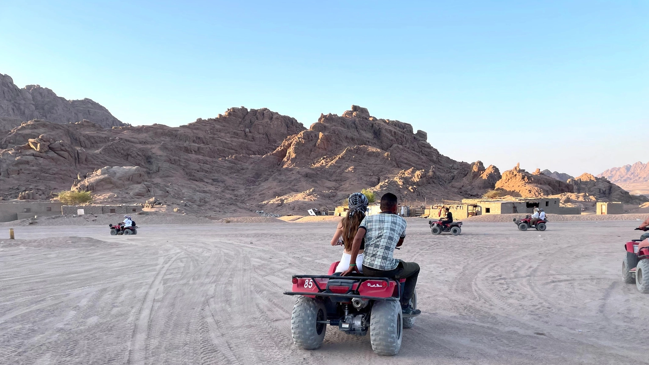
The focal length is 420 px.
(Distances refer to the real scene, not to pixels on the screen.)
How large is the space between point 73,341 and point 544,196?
8149 centimetres

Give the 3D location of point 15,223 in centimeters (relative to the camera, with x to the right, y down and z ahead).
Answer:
(-3131, 420, 4288)

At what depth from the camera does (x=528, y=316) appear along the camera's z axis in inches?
273

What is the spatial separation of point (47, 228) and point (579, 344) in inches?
1679

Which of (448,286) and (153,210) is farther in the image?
(153,210)

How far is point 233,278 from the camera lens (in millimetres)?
10751

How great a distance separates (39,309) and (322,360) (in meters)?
5.68

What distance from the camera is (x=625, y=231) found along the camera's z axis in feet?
84.6

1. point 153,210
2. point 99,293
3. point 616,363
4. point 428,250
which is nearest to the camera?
point 616,363

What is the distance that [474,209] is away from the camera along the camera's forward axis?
46.2 meters

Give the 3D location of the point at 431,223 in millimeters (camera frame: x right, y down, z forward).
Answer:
(6374, 2463, 25234)

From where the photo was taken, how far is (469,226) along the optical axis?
103 feet

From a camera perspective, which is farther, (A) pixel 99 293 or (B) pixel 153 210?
(B) pixel 153 210

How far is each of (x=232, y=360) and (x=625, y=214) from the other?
50524mm

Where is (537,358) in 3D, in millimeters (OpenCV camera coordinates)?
(2515, 2076, 5019)

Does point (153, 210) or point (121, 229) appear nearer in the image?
point (121, 229)

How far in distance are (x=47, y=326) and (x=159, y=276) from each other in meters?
4.58

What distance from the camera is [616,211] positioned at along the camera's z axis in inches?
1830

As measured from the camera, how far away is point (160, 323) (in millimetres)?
6618

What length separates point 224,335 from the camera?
599 centimetres

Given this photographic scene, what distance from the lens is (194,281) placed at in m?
10.3

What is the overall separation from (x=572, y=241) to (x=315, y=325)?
59.5 feet

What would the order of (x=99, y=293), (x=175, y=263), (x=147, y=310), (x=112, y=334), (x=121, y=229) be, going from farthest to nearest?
(x=121, y=229)
(x=175, y=263)
(x=99, y=293)
(x=147, y=310)
(x=112, y=334)
